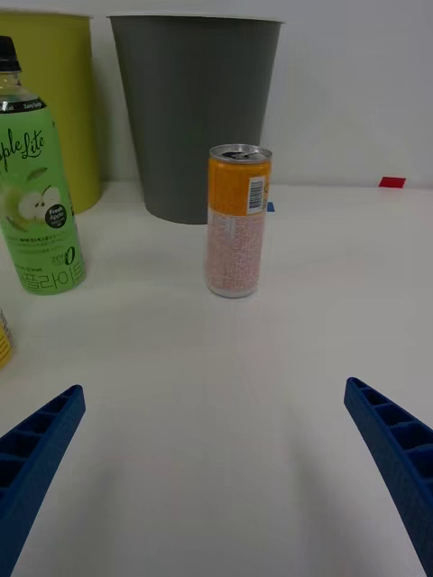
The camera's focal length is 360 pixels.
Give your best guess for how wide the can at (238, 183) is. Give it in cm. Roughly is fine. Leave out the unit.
5

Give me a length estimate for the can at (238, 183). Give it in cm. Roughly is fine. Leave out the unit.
14

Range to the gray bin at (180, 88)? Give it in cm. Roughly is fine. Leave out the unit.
38

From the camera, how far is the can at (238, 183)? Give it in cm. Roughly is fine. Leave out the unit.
28

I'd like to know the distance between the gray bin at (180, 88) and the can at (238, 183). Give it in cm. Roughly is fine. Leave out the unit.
17

